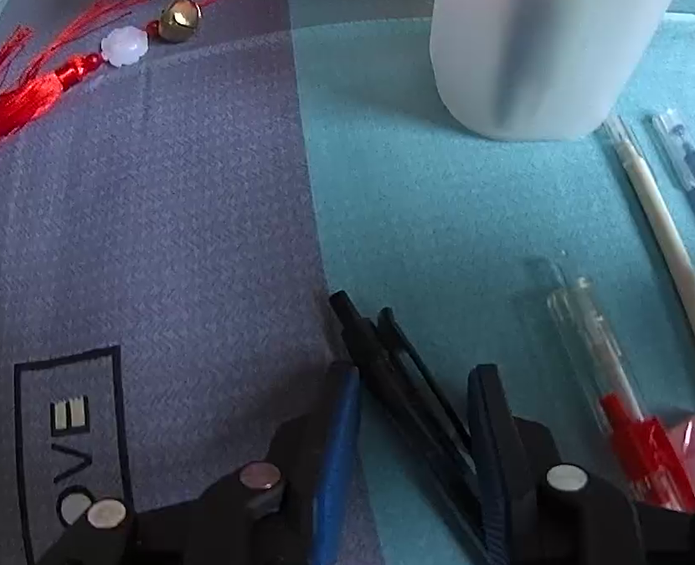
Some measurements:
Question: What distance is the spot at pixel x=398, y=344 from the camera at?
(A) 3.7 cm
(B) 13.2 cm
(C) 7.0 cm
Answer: (B)

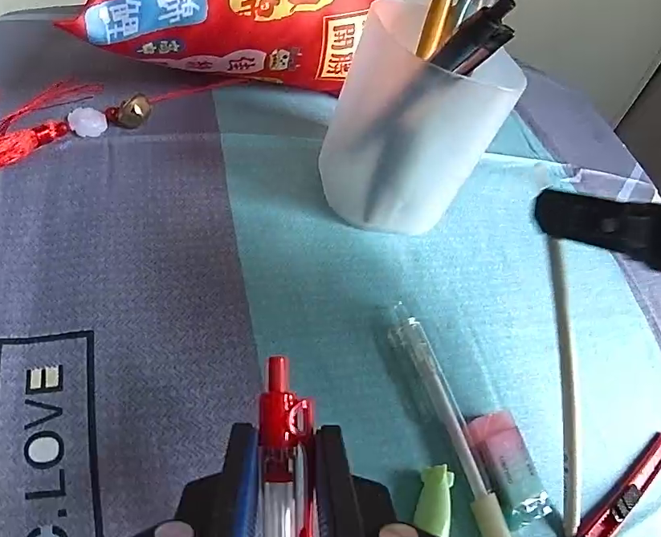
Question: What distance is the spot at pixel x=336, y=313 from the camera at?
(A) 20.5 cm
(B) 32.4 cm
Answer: (A)

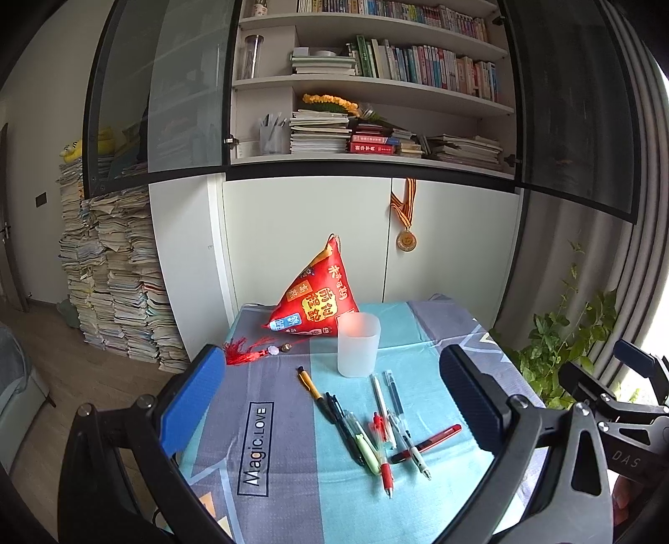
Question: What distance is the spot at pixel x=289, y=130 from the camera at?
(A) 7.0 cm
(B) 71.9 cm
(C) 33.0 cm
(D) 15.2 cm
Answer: (B)

